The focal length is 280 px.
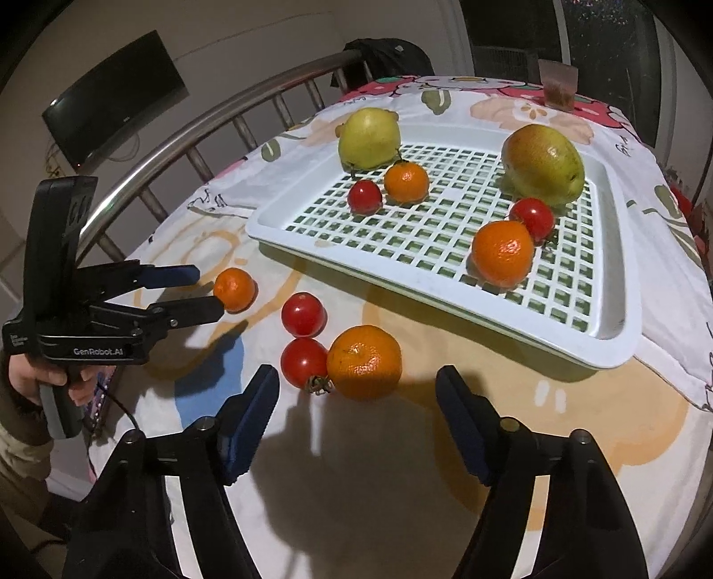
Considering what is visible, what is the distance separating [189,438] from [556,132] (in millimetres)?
274

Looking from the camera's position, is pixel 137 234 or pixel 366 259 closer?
pixel 366 259

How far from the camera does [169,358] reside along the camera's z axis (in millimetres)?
210

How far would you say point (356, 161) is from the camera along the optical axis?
0.267m

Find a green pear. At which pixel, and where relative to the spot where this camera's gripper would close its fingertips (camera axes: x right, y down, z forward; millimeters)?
[369, 137], offset (14, -198, 115)

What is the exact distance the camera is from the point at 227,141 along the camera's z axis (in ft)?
4.473

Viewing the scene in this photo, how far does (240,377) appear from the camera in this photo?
0.180 metres

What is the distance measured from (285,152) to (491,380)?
0.447m

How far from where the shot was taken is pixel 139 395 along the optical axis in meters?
0.194

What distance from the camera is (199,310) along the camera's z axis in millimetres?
156

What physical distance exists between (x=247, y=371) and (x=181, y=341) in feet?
0.312

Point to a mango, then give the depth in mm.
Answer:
(542, 164), 144 mm

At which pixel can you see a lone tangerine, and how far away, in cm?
(235, 289), 20.7 cm

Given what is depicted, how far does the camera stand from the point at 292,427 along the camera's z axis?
5.84 inches

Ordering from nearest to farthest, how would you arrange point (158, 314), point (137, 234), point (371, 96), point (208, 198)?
point (158, 314) → point (208, 198) → point (371, 96) → point (137, 234)

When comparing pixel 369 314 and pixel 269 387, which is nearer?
pixel 269 387

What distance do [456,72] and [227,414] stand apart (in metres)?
2.256

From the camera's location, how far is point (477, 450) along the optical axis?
66 millimetres

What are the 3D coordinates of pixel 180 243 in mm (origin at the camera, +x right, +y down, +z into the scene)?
(-245, -75, 325)

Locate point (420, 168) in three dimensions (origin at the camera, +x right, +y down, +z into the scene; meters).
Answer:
(0.056, -0.108, 0.209)

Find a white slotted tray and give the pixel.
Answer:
(624, 329)
